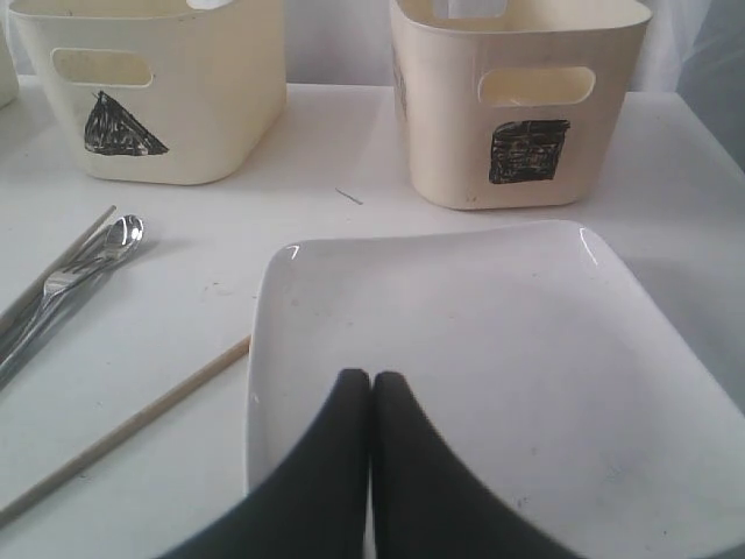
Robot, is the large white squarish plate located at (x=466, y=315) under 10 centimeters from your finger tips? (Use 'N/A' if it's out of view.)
No.
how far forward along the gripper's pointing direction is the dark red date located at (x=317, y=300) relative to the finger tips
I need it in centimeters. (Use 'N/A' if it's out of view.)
N/A
